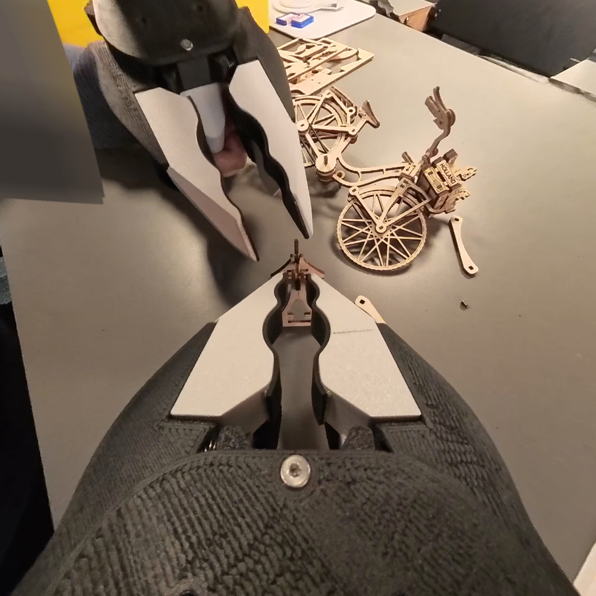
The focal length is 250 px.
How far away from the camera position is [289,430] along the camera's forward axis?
13.9cm

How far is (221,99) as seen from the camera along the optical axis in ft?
0.52

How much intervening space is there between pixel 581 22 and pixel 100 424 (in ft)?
2.17

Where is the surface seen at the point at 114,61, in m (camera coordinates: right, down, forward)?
(-0.096, -0.123, 0.130)

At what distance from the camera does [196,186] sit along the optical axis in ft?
0.44

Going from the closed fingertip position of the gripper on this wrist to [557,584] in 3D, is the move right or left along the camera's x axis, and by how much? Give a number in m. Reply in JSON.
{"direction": "right", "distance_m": 0.042}

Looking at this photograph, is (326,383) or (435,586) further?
(326,383)

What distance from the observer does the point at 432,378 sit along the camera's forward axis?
7.4 cm

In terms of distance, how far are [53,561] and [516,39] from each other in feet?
2.10

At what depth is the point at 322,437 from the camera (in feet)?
0.45

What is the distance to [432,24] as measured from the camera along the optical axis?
426 millimetres

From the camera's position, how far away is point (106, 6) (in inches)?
5.00

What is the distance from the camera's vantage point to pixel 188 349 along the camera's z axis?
84 millimetres

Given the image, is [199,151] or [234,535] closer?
[234,535]

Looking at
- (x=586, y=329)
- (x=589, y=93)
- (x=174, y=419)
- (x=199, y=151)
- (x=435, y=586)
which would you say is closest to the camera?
(x=435, y=586)

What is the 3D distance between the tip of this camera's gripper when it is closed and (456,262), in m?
0.12

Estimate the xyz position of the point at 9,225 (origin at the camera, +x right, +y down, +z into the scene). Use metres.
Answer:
(-0.242, -0.061, 0.210)

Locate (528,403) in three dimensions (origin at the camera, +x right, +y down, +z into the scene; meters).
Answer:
(0.131, 0.060, 0.142)

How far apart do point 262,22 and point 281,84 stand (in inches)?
13.96

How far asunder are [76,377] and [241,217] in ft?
0.46

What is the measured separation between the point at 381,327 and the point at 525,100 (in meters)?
0.38

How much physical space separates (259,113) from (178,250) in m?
0.11

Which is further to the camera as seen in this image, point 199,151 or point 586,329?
point 586,329

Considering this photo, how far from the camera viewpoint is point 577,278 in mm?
178

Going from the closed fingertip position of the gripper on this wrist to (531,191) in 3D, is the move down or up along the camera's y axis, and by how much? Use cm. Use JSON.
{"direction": "up", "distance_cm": 7.9}

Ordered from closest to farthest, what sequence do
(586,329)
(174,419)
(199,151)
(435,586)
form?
(435,586)
(174,419)
(199,151)
(586,329)

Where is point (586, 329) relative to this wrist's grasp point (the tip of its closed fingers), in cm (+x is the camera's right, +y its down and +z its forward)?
(18.7, 3.4, 0.8)
